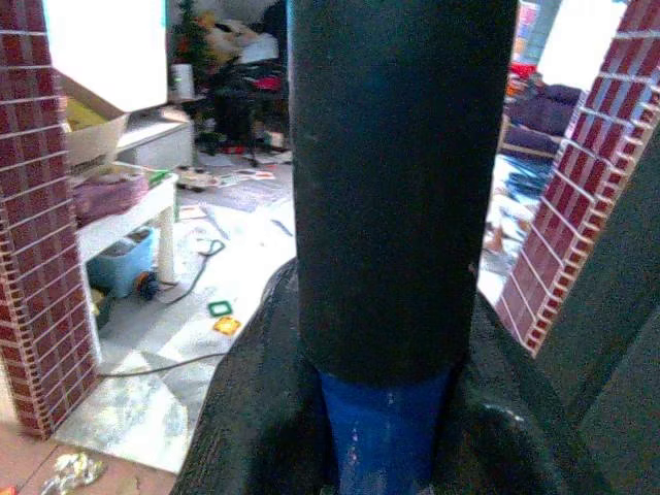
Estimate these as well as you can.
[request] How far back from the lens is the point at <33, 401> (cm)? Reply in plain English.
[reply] The depth of the point at <33, 401> is 87.7 cm.
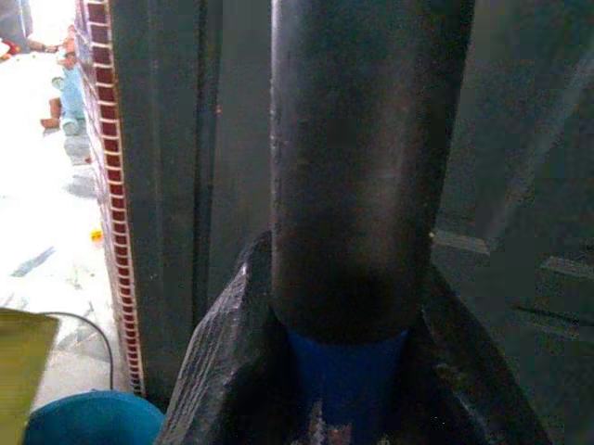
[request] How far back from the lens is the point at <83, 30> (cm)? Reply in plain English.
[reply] The depth of the point at <83, 30> is 36.7 cm.
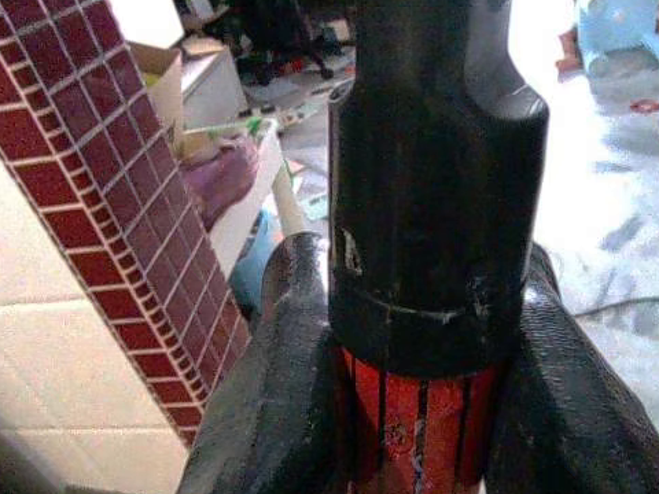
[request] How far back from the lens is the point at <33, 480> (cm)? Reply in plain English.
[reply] The depth of the point at <33, 480> is 93.8 cm.
